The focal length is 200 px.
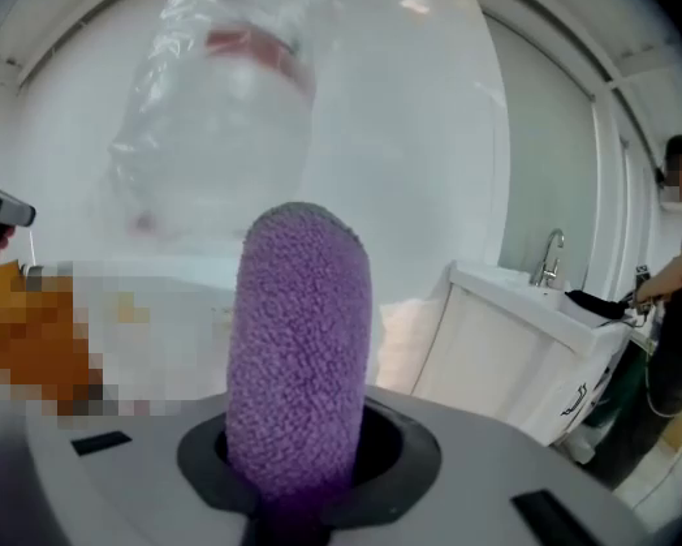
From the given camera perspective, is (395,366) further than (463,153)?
Yes

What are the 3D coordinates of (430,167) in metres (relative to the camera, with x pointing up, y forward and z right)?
(0.360, 0.614, 0.311)

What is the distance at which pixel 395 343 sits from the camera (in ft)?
2.486

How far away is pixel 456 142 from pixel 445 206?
0.806 feet

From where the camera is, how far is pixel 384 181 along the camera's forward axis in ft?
1.981

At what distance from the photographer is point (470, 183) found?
0.642 m

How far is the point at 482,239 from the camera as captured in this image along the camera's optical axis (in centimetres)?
69.8

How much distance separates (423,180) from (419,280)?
350 mm

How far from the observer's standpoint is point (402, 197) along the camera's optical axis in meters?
0.625

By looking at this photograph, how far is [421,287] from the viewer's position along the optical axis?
2.335 ft

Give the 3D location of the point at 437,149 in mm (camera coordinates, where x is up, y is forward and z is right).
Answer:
(430, 603, 346)

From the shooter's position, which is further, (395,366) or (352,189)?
(395,366)

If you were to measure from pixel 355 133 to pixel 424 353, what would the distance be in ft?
2.868

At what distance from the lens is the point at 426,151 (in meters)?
0.600

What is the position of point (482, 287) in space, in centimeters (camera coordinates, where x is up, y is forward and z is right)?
(-4.1, 55.7, 44.4)

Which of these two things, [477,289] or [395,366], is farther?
[395,366]

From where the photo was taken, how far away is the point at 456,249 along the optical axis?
694mm

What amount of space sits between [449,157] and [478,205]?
0.684 ft

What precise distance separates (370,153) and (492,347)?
0.697 metres

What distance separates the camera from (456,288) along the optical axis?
687 mm

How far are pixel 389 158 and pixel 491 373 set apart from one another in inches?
28.72
